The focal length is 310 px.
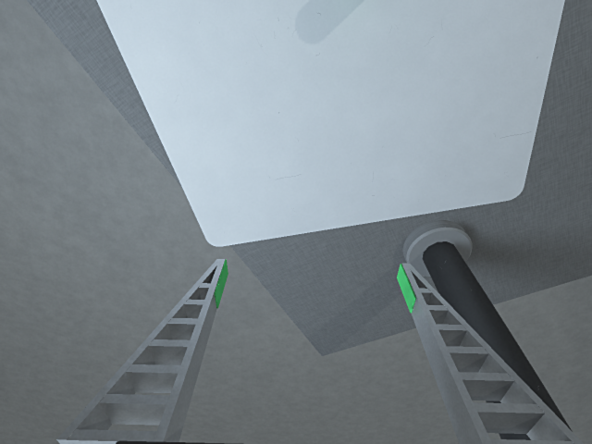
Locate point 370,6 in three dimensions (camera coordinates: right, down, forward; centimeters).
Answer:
(7.1, -20.5, 29.4)

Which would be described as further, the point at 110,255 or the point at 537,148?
the point at 110,255

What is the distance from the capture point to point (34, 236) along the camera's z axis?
4.838 feet

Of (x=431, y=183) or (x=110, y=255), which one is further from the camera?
(x=110, y=255)

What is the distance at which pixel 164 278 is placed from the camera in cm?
161.7

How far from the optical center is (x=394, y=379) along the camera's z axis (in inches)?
83.04

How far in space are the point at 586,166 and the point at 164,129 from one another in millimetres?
514

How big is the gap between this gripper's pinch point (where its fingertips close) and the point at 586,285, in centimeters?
210.3

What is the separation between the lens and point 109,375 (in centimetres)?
212.9

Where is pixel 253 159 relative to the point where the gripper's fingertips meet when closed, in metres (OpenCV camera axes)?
(-0.060, -0.100, 0.230)

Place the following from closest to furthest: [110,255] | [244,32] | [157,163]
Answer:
1. [244,32]
2. [157,163]
3. [110,255]

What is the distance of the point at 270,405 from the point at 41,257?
1.798 metres

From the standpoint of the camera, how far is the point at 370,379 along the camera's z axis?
2114 millimetres

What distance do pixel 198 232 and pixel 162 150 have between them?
3.674ft

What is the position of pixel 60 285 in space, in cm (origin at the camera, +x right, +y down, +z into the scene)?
(-125.9, 33.9, 165.4)

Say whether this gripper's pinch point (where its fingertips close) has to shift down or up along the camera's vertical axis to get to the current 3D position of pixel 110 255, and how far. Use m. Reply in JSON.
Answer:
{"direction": "down", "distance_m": 0.145}

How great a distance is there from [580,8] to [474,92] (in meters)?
0.106

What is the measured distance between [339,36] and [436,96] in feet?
0.403

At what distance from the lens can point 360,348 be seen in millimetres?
1921

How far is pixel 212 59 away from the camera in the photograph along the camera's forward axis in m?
0.321

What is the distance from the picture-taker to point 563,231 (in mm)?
434

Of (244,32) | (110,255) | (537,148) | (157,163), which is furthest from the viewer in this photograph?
(110,255)

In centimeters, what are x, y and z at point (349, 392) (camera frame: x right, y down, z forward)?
(38.0, 121.9, 221.0)

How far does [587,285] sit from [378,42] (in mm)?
1986

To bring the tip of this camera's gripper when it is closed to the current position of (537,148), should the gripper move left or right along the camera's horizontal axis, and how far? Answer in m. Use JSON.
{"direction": "right", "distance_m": 0.280}

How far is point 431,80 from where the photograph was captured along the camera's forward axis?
329 mm

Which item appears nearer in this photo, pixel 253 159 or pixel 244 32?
pixel 244 32
